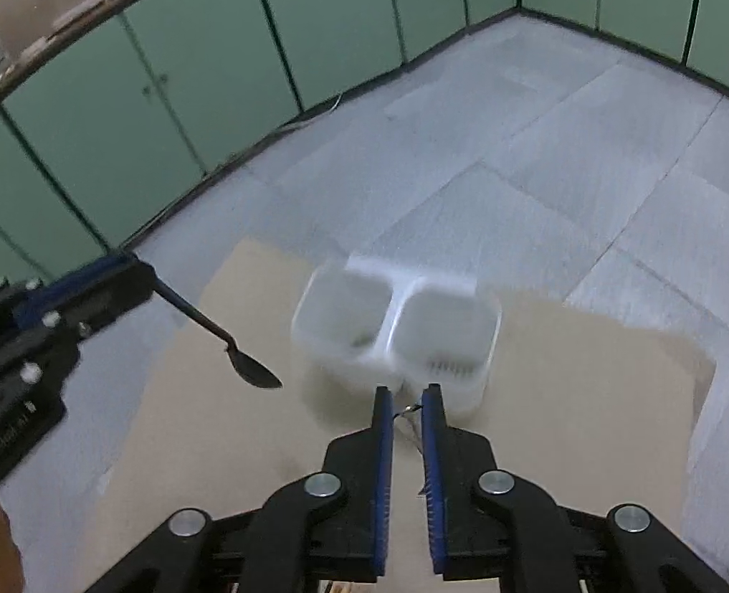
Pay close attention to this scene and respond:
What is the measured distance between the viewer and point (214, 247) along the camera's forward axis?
1.341 metres

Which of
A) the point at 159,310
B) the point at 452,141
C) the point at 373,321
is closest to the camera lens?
the point at 373,321

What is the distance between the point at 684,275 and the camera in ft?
3.062

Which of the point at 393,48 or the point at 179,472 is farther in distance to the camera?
the point at 393,48

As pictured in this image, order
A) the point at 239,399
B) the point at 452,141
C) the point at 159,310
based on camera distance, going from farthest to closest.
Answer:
the point at 452,141 > the point at 159,310 > the point at 239,399

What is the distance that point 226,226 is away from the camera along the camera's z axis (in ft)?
4.538

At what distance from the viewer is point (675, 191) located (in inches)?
42.51

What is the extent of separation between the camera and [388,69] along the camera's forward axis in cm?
163.9

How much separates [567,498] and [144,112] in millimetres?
1428

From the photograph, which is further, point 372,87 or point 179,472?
point 372,87

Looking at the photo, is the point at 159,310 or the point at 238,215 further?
the point at 238,215

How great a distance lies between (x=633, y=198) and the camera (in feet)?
3.615

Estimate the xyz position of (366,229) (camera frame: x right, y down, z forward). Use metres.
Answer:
(0.005, -0.188, 1.238)

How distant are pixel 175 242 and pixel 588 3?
2.065 metres

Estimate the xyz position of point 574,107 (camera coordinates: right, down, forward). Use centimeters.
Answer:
(75.6, -69.2, 137.4)

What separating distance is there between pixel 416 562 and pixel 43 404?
1.095ft

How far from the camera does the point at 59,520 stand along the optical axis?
0.937 metres

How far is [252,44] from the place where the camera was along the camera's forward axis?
126.0 centimetres

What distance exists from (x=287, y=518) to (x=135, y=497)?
0.468 metres

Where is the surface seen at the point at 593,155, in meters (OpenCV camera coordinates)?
(0.725, -0.453, 1.223)

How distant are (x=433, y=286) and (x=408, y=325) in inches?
1.41

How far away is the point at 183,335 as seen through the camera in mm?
521

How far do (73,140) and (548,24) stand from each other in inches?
85.09
